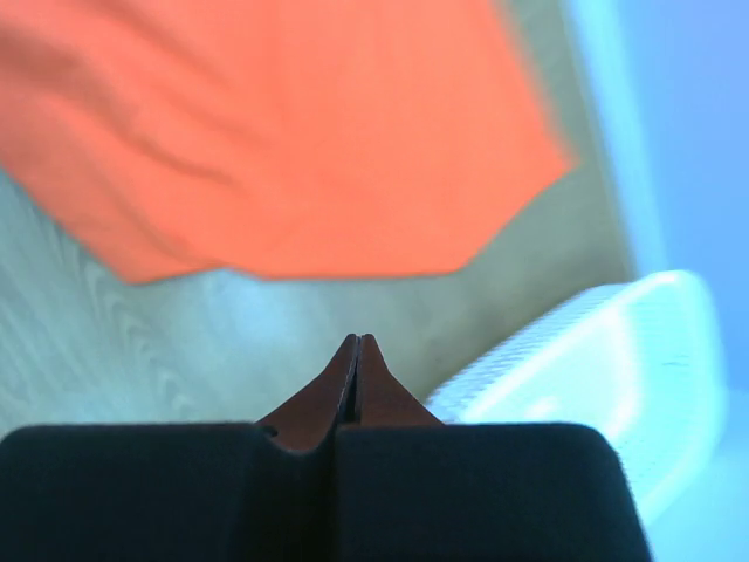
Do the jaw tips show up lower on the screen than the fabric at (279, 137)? yes
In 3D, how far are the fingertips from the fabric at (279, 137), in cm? 25.7 cm
